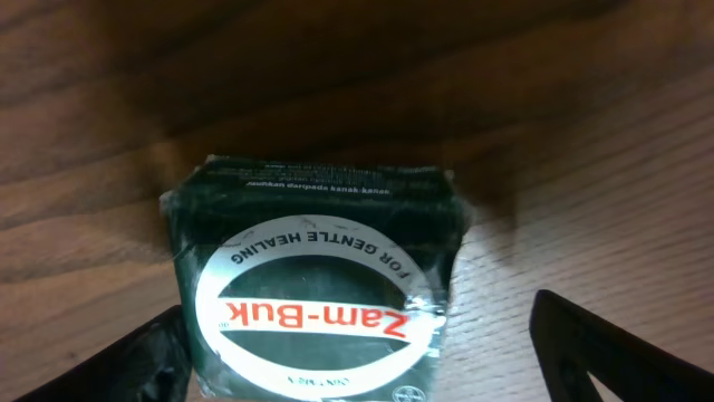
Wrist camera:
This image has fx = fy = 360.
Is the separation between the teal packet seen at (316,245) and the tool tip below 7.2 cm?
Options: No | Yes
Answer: Yes
